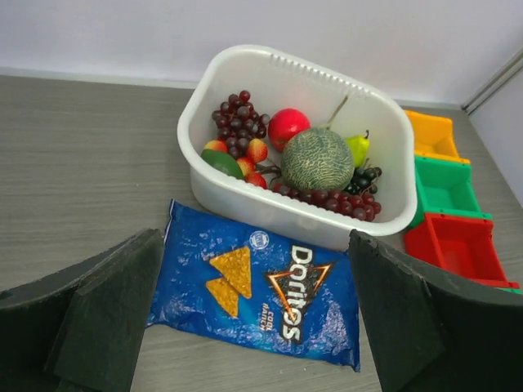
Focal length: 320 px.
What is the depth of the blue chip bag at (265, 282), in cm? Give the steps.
Physical span ≈ 16.0 cm
Endpoints: (252, 347), (276, 234)
Span in pixels = √((276 − 252)² + (347 − 234)²) = 116 px
Depth = focal length × physical span / span in pixels = 320 × 16.0 / 116 = 44.1 cm
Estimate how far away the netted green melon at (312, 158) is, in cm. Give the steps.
Physical span ≈ 10.9 cm
Endpoints: (282, 158), (352, 158)
Span in pixels = 352 − 282 = 70 px
Depth = focal length × physical span / span in pixels = 320 × 10.9 / 70 = 49.8 cm
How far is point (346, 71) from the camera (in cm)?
71.9
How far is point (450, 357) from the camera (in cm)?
7.2
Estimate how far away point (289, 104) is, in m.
0.591
